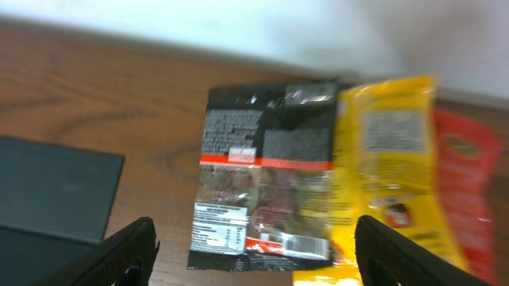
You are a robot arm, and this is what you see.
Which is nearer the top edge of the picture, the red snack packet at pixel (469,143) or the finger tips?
the red snack packet at pixel (469,143)
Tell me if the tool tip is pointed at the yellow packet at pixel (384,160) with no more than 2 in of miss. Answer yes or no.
no
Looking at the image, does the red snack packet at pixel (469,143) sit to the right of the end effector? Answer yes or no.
yes
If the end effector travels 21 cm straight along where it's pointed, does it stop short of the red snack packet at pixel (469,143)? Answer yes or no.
no
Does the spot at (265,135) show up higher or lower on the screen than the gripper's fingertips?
higher
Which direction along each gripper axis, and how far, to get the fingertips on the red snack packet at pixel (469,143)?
right: 7.3 in, down: 0.8 in, forward: 5.0 in
